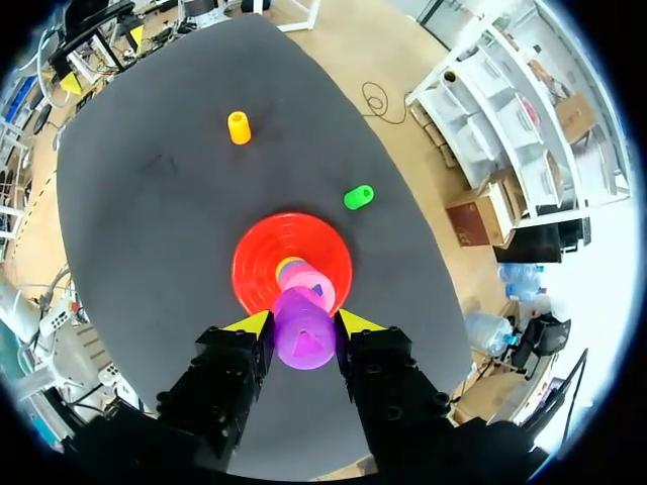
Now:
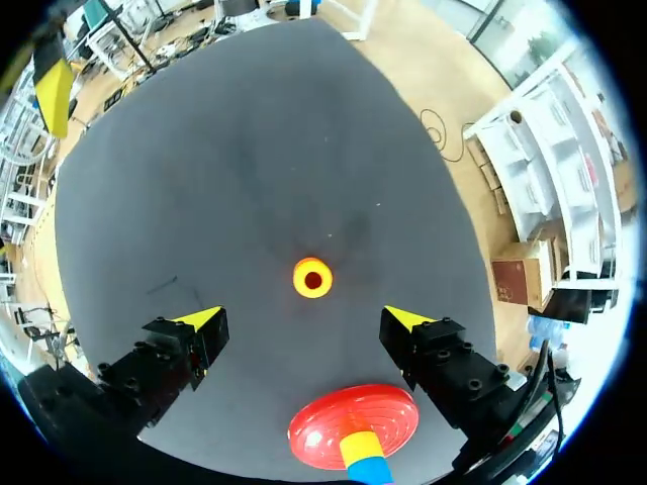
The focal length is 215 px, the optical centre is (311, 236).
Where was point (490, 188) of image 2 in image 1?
[436, 145]
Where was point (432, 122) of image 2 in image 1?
[373, 93]
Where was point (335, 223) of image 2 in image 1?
[256, 110]
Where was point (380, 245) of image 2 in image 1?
[284, 118]
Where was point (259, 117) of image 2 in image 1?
[216, 71]
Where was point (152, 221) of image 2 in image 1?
[148, 129]
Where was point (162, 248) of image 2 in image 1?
[153, 141]
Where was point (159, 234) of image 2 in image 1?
[152, 134]
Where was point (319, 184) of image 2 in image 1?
[248, 95]
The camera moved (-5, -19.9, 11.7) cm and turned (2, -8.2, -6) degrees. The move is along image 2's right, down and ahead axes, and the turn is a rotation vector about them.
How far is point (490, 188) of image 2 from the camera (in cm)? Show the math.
Match in image 1: (436, 145)
Lens distortion: too large to triangulate
Estimated depth ≈ 104.8 cm
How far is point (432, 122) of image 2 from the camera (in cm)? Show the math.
Match in image 1: (373, 93)
Lens distortion: too large to triangulate
Estimated depth ≈ 108.0 cm
